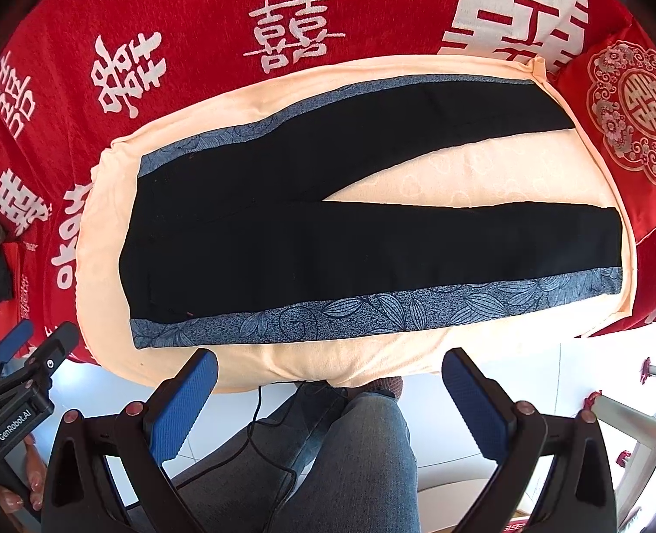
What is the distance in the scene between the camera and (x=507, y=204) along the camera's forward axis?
0.929ft

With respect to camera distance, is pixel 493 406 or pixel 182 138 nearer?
pixel 493 406

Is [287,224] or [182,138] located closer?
[287,224]

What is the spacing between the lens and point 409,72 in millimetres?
365

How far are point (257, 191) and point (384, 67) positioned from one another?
31.8 centimetres

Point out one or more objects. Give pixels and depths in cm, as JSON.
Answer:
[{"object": "peach cloth", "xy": [465, 181], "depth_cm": 31.3}]

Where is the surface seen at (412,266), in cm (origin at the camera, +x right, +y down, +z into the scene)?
(9.7, 0.0, 29.6)

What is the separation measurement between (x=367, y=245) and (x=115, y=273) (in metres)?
0.46

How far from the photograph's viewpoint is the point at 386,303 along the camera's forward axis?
0.996 ft

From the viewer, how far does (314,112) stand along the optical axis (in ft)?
1.24

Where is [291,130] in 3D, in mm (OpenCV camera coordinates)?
(-58, -215, 383)

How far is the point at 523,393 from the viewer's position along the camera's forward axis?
75.5 centimetres

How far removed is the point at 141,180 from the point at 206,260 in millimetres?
251

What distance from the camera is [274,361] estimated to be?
0.37 meters

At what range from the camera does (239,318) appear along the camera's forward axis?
0.33 m

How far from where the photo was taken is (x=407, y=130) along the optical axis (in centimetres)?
33.6

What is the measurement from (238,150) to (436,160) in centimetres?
31.2

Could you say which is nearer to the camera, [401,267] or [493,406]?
[493,406]
